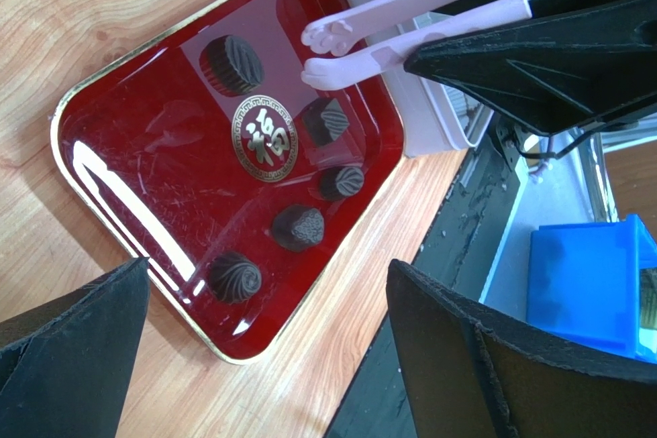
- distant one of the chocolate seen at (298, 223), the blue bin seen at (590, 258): the blue bin
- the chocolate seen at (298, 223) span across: 3.4 cm
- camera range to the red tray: 23.6 cm
